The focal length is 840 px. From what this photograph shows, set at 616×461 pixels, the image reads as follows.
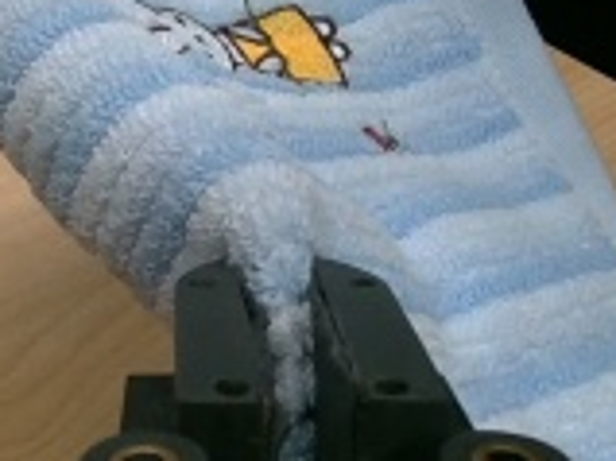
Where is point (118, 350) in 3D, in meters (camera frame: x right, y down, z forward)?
(-0.064, 0.040, 0.274)

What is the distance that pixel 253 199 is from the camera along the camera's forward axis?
0.364 feet

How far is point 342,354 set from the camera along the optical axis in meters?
0.086

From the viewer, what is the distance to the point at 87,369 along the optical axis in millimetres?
266

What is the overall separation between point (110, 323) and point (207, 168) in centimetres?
18.2

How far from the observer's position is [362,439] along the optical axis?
78mm

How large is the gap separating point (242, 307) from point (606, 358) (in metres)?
0.095

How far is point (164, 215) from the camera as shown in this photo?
0.115 meters

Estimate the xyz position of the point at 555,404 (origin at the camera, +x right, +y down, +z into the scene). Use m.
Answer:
(0.043, 0.031, 0.154)

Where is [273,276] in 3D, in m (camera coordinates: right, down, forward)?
(-0.005, 0.006, 0.106)

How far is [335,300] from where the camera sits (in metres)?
0.097

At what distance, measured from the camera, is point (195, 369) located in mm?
80

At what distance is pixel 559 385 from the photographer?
0.157 meters

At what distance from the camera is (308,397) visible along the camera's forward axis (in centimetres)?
9.7

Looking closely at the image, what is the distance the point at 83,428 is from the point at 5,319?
5.2cm
